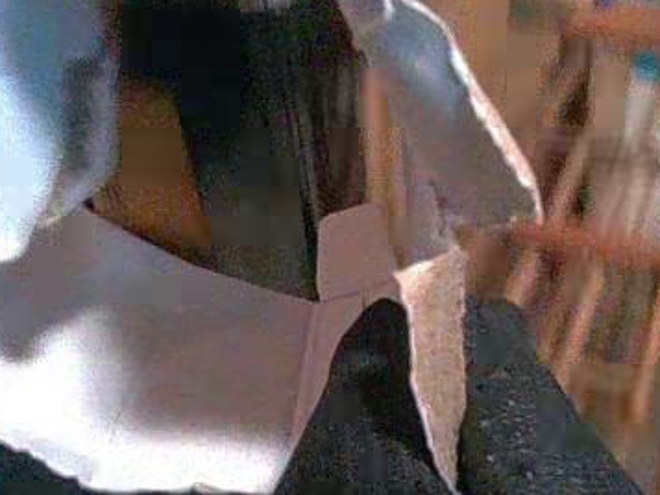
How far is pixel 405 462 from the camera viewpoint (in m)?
0.063

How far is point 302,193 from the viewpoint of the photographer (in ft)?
1.391

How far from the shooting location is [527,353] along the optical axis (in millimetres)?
71

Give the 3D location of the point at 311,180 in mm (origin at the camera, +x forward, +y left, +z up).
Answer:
(421, 10, 37)

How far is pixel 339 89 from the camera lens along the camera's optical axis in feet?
1.345

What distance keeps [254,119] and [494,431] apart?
13.93 inches

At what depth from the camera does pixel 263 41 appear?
37.0 centimetres

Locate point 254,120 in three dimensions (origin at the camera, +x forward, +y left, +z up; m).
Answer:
(0.404, 0.040, 0.067)

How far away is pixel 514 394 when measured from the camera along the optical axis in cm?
6.5

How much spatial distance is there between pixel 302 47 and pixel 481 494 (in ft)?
1.110

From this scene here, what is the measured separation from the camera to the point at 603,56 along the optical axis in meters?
0.802

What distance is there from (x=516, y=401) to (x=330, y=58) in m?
0.351

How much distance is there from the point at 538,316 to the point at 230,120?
0.876 feet

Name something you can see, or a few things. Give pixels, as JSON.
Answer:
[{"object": "crumpled white paper", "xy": [137, 331]}]

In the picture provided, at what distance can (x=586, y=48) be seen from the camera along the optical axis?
2.656ft
